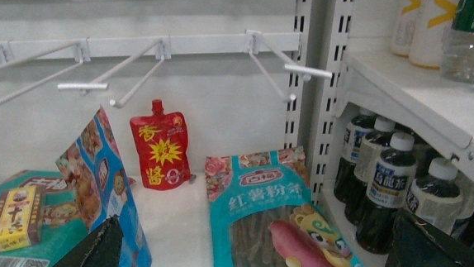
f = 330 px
**how wide the red pouch is (cm)?**
9.5 centimeters

**Say how far the teal noodle bag is from the red pouch. (in cm)**
28.7 centimeters

**Please tell me the depth of the red pouch as seen from the camera. (in cm)**
60.7 centimeters

**I want to know how far the teal noodle bag is from the camera. (in cm)**
44.3 centimeters

